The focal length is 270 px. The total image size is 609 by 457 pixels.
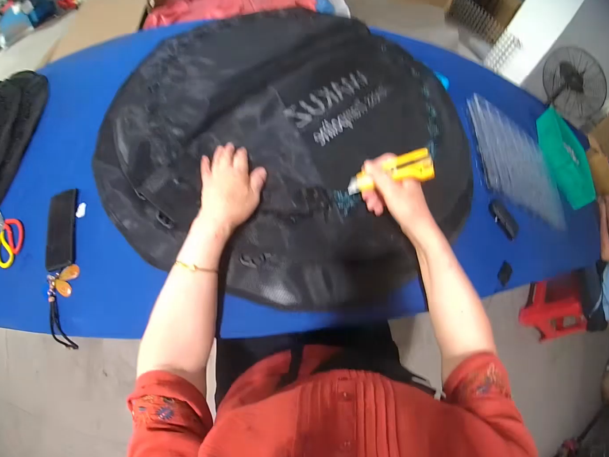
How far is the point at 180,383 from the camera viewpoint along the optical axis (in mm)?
272

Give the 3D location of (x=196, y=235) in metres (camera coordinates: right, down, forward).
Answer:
(-0.148, 0.008, 0.352)

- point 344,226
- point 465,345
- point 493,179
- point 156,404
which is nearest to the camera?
point 156,404

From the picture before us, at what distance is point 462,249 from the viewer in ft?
1.618

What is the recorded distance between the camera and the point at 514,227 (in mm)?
541

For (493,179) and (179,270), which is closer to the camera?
(179,270)

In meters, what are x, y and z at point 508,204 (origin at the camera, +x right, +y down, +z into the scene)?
(0.531, -0.075, 0.556)

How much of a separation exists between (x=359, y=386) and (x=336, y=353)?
0.147m

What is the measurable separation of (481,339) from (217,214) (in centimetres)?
42.0

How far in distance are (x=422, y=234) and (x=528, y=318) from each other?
5.400ft

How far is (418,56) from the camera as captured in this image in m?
0.713

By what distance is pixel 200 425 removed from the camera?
219 mm

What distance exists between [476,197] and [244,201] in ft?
1.697

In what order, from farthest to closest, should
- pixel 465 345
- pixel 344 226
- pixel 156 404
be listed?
1. pixel 344 226
2. pixel 465 345
3. pixel 156 404

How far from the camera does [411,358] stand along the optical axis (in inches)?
39.04

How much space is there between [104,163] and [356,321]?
56.5 centimetres

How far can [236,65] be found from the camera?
1.888 ft

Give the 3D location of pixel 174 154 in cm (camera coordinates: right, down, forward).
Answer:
(-23.4, -14.0, 44.3)

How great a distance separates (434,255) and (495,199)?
363mm

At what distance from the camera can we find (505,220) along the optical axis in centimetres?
53.6

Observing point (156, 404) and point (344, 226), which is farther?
point (344, 226)

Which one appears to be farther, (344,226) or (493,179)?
(493,179)

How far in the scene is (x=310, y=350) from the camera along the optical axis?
0.421 m
